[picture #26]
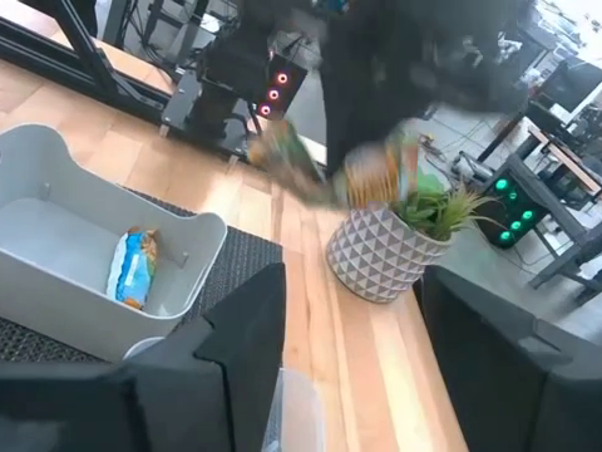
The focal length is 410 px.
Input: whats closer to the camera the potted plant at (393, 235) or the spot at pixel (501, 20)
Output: the spot at pixel (501, 20)
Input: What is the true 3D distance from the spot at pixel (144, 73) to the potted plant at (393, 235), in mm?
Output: 499 millimetres
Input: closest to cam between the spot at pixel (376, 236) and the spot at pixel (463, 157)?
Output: the spot at pixel (376, 236)
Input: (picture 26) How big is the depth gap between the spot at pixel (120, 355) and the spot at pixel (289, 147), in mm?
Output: 52 millimetres
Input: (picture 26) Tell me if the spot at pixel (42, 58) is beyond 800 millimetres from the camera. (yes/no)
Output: no
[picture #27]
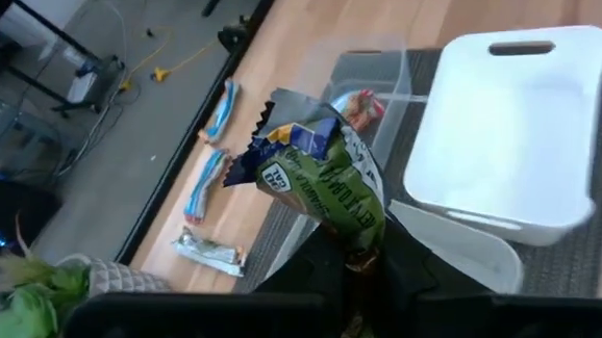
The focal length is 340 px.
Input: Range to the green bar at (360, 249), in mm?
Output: 82 millimetres
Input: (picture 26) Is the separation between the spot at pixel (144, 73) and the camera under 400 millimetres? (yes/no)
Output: no
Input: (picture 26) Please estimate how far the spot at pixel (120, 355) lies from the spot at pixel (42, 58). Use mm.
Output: 456 millimetres
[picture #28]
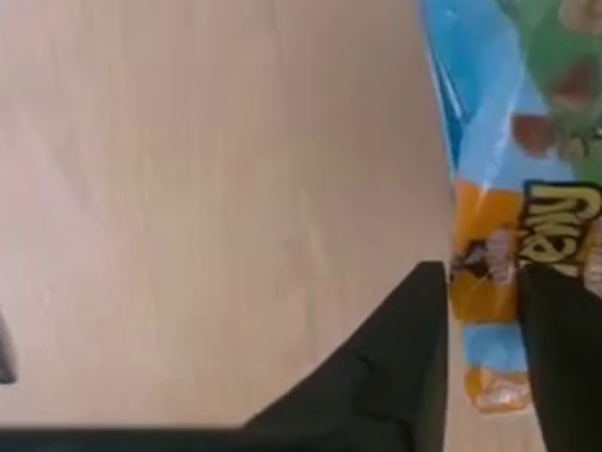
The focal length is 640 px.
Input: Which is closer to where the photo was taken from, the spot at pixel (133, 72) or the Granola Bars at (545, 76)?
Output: the Granola Bars at (545, 76)
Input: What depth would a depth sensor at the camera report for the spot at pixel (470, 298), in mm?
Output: 99 millimetres
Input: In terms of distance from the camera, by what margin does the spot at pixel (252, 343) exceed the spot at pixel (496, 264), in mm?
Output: 54 millimetres
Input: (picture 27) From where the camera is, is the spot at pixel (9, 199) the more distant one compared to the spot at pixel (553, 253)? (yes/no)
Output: yes
